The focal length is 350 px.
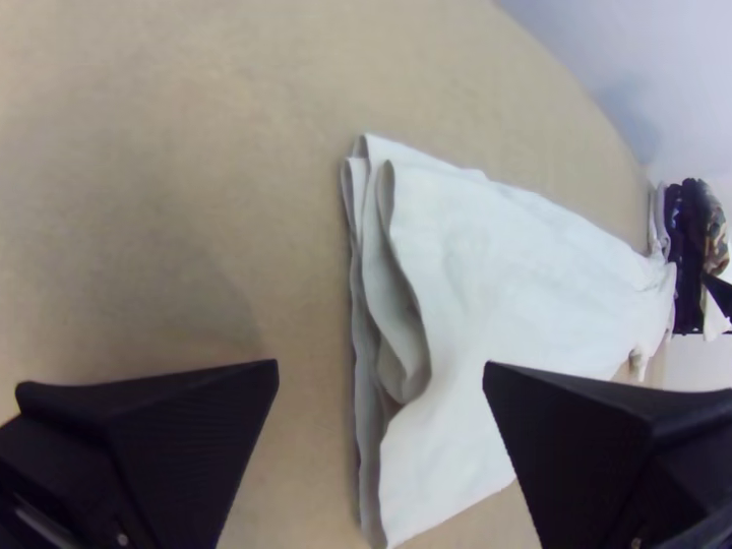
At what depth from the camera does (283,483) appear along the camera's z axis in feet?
0.402

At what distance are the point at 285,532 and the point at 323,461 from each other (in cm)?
4.0

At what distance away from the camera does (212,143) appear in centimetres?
11.7

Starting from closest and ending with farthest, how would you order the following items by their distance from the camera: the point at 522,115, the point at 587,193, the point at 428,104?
1. the point at 428,104
2. the point at 522,115
3. the point at 587,193

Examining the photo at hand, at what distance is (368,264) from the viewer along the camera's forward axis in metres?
0.144

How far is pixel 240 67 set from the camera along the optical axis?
0.402 feet

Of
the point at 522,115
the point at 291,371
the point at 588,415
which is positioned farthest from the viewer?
the point at 522,115

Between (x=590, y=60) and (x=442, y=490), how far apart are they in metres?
0.656

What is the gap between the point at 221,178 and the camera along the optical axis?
0.119 m

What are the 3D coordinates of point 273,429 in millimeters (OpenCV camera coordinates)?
(-36, 60, 123)

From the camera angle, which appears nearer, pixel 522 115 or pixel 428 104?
pixel 428 104

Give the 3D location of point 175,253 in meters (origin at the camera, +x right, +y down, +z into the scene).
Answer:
(-0.066, -0.007, 0.108)

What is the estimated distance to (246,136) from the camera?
0.124 metres

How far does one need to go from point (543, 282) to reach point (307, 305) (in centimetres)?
15.0

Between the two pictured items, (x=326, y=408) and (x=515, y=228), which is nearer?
(x=326, y=408)

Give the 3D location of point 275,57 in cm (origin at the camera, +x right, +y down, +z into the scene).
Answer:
(-4.1, -9.7, 13.1)

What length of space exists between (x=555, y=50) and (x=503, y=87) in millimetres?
361

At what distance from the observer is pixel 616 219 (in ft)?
1.243

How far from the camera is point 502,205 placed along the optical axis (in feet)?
0.625

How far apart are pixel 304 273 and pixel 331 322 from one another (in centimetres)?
2.3

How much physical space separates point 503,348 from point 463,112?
14.5 cm

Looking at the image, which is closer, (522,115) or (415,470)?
(415,470)

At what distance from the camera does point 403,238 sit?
14.7cm
